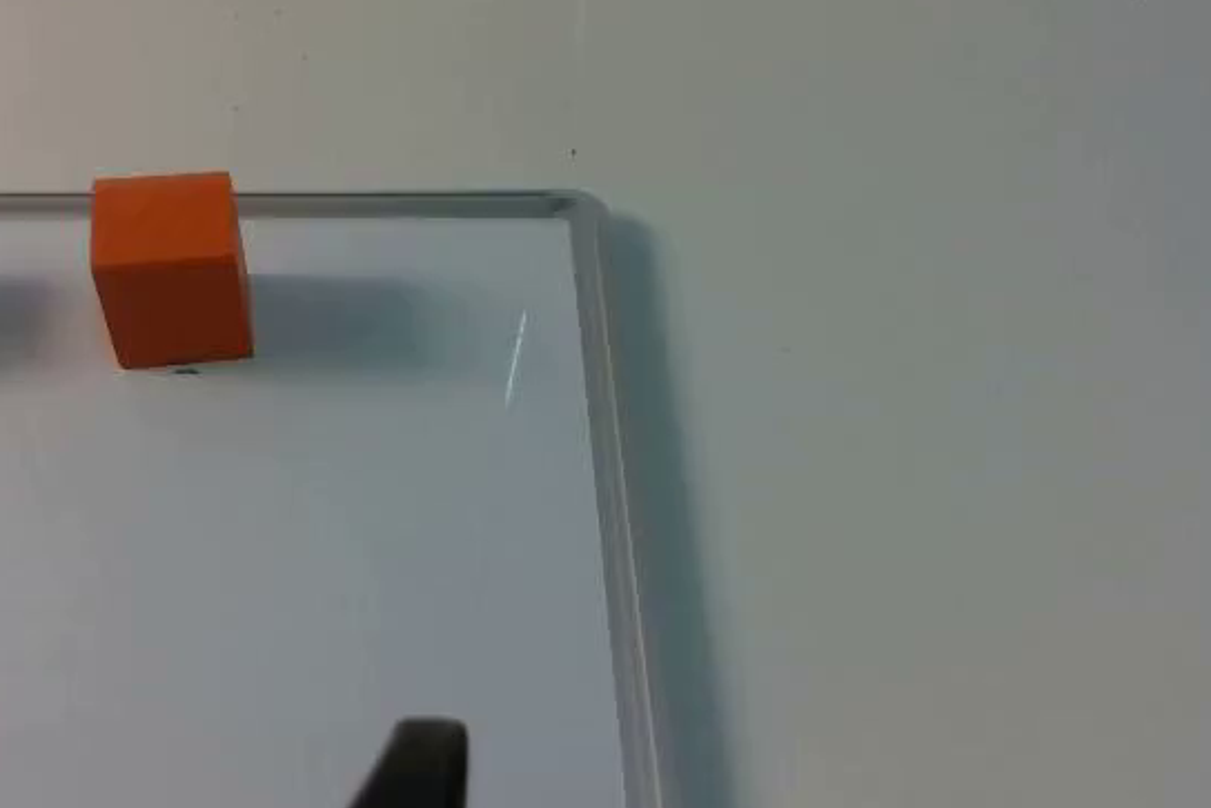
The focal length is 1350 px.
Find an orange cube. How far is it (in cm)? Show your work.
Location: (170, 265)
Edge pixels: (162, 176), (176, 363)
Apparent size = sqrt((176 - 162)**2 + (363 - 176)**2) = 188 px
Actual size ~ 6.7 cm
Distance = focal length * actual size / apparent size = 1350 * 6.7 / 188 = 48.1 cm
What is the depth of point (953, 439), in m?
0.50
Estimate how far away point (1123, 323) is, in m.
0.54
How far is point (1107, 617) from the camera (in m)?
0.45
